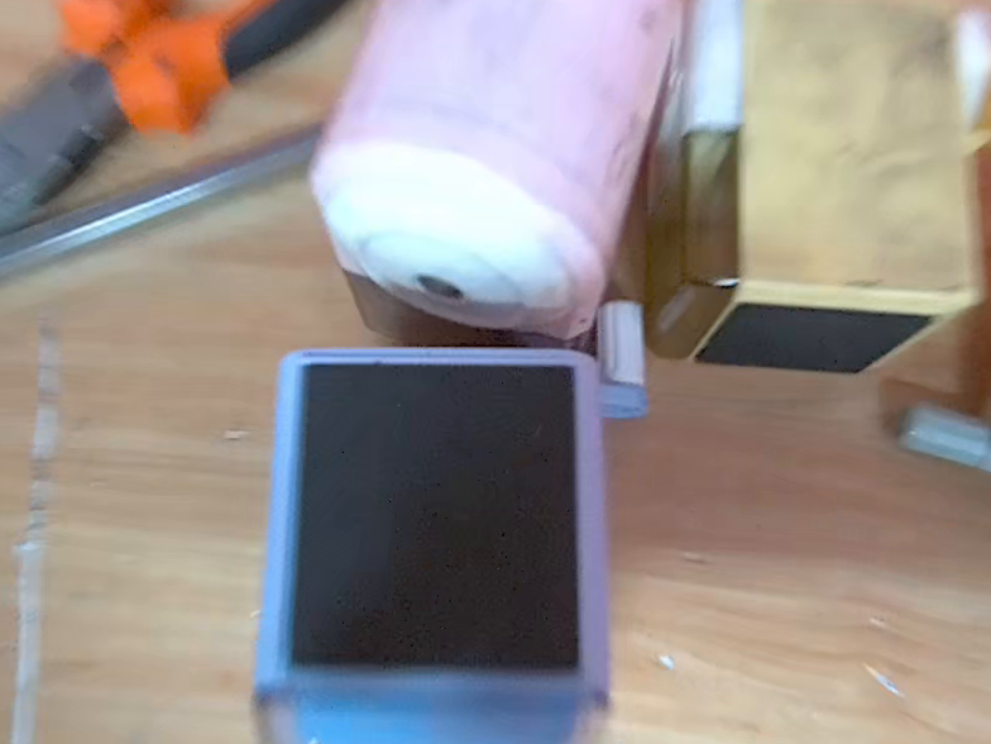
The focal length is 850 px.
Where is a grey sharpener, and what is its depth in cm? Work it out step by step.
Location: (432, 587)
Edge pixels: (267, 563), (606, 563)
Size in the image = 606 - 267 = 339 px
True size ≈ 5.1 cm
Depth = focal length * true size / size in the image = 850 * 5.1 / 339 = 12.8 cm
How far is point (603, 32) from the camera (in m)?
0.143
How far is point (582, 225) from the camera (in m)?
0.138
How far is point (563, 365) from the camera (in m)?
0.135
